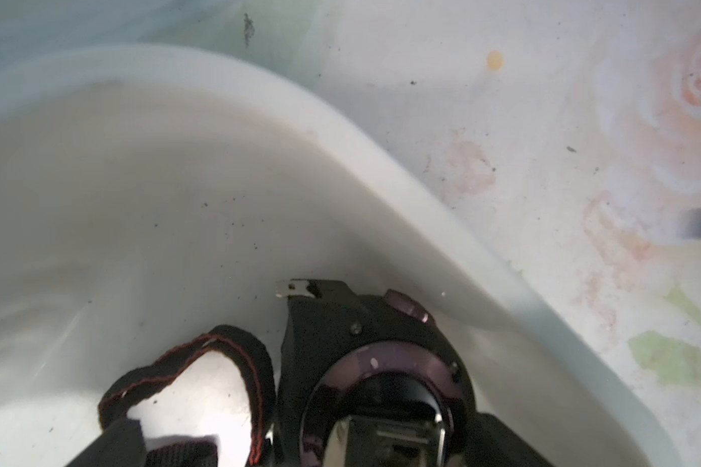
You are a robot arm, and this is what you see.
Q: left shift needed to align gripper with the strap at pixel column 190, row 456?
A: Yes.
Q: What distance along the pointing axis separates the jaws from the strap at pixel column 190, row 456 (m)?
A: 0.009
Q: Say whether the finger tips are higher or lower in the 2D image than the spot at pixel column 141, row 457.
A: Higher.
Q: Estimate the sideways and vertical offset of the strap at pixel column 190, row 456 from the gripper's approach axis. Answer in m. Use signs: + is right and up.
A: [-0.039, -0.031]
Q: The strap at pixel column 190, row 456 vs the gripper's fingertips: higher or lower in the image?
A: Lower.
